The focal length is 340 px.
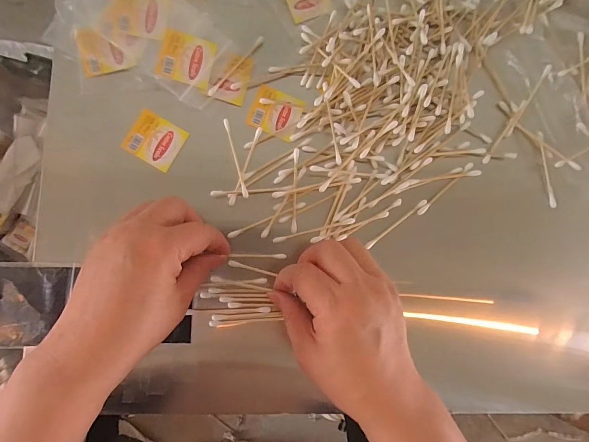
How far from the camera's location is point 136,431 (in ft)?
2.143

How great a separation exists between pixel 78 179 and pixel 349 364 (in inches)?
9.84

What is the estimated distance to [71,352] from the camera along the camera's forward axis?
18.3cm

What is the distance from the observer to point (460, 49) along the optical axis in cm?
32.1

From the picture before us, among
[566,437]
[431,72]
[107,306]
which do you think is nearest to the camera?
[107,306]

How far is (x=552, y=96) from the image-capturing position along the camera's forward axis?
338mm

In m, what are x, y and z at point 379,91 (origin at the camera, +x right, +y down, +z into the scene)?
(0.073, -0.115, 0.309)

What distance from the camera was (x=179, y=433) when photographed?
67.7cm

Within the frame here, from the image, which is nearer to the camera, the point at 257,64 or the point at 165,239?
the point at 165,239

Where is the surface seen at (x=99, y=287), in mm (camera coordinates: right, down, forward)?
(-117, 39, 194)

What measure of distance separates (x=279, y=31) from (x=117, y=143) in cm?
17.2

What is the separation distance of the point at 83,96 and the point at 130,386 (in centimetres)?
24.0

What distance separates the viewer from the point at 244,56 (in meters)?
0.294

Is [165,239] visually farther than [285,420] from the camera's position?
No

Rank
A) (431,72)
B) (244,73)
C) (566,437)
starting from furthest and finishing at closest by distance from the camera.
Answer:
1. (566,437)
2. (431,72)
3. (244,73)

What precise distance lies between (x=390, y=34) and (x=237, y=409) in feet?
1.151

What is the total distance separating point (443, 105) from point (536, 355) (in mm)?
254

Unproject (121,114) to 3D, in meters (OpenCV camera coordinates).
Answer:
(-0.146, -0.090, 0.274)

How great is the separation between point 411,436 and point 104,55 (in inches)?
14.36

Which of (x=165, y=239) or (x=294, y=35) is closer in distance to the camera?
(x=165, y=239)

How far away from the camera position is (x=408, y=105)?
0.304 m

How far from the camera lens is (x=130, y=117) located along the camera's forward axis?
276 mm

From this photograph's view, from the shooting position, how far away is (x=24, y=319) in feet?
0.810
